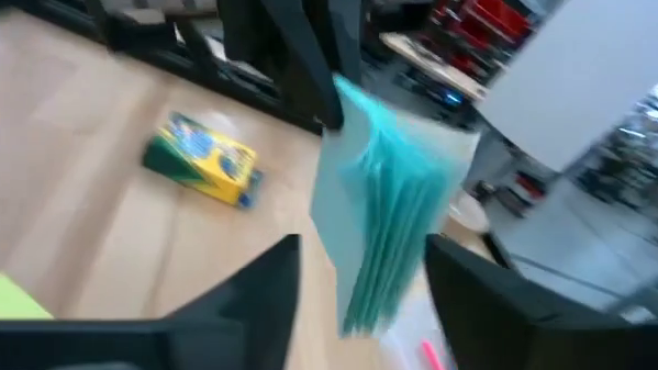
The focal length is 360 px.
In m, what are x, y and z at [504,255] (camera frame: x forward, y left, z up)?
(0.571, -0.283, -0.113)

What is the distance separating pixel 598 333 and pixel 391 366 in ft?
1.008

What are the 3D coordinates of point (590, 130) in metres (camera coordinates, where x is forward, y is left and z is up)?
(0.458, -0.339, 0.071)

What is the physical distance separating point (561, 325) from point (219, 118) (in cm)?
45.8

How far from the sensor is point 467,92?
2556 mm

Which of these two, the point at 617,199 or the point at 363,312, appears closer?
the point at 363,312

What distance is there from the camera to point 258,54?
0.569 feet

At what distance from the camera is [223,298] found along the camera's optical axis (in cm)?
6.5

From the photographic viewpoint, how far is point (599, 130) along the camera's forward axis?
1.506 ft

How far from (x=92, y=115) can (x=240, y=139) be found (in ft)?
0.521

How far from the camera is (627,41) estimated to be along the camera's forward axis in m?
0.406

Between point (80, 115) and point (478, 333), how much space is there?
392mm

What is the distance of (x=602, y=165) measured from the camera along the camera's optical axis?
14.391ft

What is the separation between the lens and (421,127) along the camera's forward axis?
118 mm

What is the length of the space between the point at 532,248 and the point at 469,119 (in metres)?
1.666

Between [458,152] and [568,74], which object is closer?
[458,152]

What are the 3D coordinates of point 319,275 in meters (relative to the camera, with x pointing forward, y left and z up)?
(0.355, 0.010, -0.090)

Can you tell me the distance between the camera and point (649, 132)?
4.080 meters

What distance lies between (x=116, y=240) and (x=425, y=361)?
29.5 centimetres

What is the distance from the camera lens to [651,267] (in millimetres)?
4192

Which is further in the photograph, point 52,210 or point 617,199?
point 617,199

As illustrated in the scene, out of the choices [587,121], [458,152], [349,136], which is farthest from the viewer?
[587,121]

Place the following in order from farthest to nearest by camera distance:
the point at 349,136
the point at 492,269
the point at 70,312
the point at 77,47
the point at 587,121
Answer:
the point at 587,121, the point at 77,47, the point at 70,312, the point at 349,136, the point at 492,269
